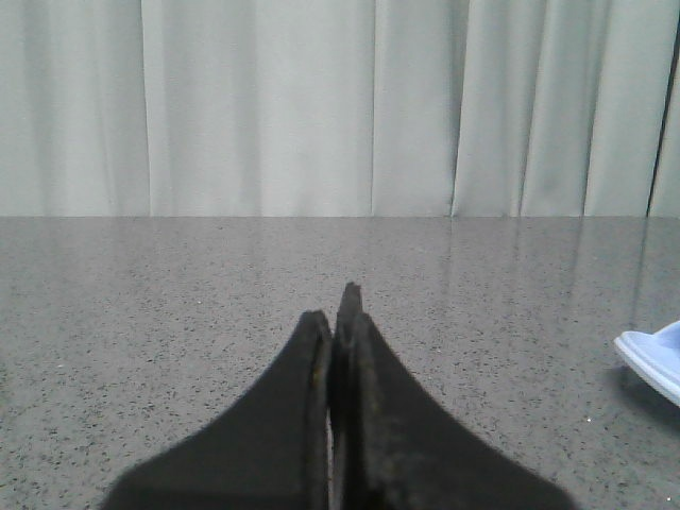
Find the distance between pixel (x=129, y=405) and pixel (x=79, y=366). Give it in centimetres. No need to be exact.
7 cm

What's the camera's distance to pixel (x=79, y=366)? Give it in centimetres. No need to be exact.
35 cm

Is the camera closer to pixel (x=352, y=89) than to pixel (x=129, y=405)? True or false?
False

